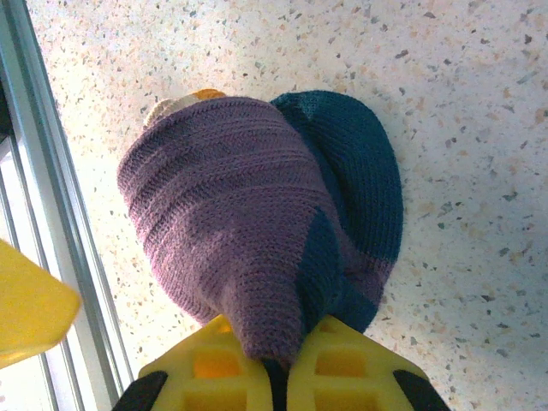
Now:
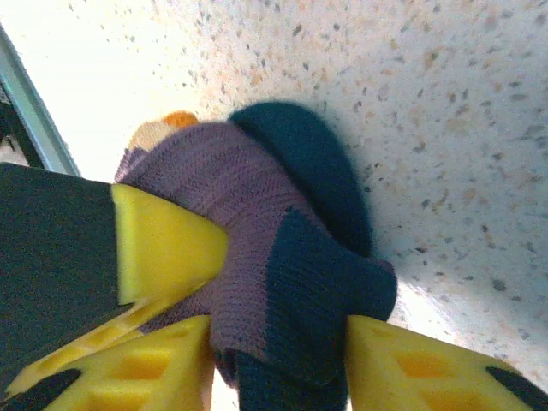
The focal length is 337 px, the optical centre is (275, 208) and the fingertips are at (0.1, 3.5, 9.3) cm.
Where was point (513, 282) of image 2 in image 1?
out of view
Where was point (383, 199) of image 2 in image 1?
[456, 239]
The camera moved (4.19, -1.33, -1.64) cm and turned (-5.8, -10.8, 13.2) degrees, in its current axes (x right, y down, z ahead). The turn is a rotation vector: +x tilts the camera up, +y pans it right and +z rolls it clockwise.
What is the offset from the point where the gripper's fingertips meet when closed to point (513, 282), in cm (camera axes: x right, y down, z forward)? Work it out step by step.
Match in image 1: out of view, so can't triangulate
Depth ≈ 9.4 cm
Right of the camera ≈ 6.8 cm
Down from the camera ≈ 2.1 cm
From the fingertips = (right, down, depth) - fingertips = (6.8, 2.1, 9.4) - (0.1, 3.5, 9.3) = (6.7, -1.4, 0.1) cm
If I closed now, would that point be between the fingertips? no
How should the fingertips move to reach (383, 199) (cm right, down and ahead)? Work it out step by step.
Match in image 1: (456, 239)
Lens distortion: small
Without the rotation = (456, 239) rotated by (5.8, 10.8, -13.2) degrees = (547, 151)
Disparity in x = 547 - 383 = 164 px
Pixels from centre = 547 - 275 = 272 px
Depth = (focal length × move right - pixels from centre × move ahead) / disparity = (337 × 4.19 - 272 × (-1.64)) / 164 = (1412.03 - (-446.08)) / 164 = 1858.11 / 164 = 11.3 cm
Right of the camera = (x - centre x) × depth / focal length = (383 - 275) × 11.3 / 337 = 3.6 cm
Down from the camera = (y - centre y) × depth / focal length = (199 - 208) × 11.3 / 337 = -0.3 cm
From the fingertips = (right, down, depth) - fingertips = (3.6, -0.3, 11.3) - (0.1, 3.5, 9.3) = (3.5, -3.8, 2.0) cm
If I closed now, would that point be between the fingertips? no
